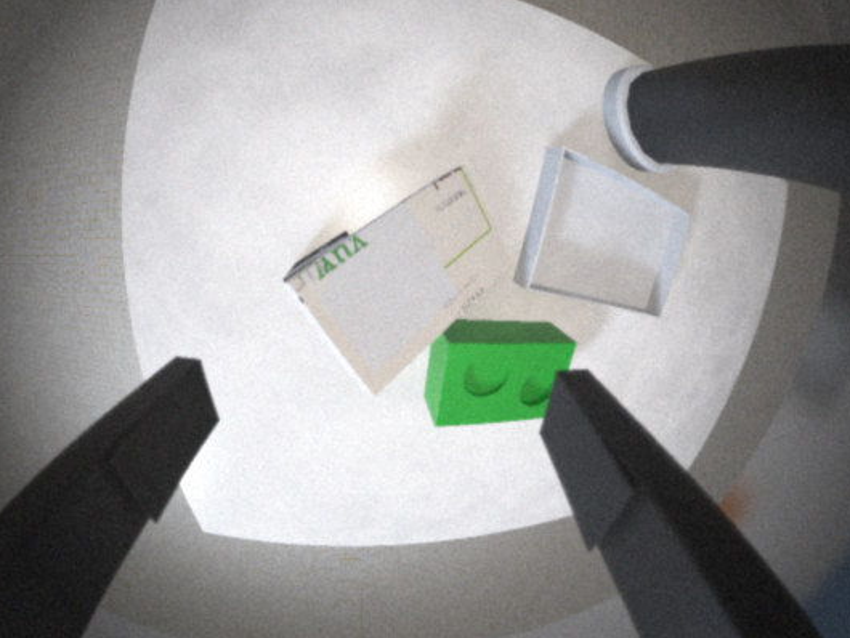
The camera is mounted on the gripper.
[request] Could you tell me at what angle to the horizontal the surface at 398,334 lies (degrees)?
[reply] 27
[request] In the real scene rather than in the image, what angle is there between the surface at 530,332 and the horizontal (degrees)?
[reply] 90
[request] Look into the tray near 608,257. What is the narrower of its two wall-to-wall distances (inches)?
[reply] 4
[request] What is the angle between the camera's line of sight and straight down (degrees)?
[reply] 25
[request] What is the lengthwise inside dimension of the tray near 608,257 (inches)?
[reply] 6
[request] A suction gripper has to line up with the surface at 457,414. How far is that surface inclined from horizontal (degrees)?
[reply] 0
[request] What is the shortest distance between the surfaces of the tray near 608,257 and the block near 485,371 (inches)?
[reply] 1
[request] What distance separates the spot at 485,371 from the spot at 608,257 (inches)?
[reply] 5
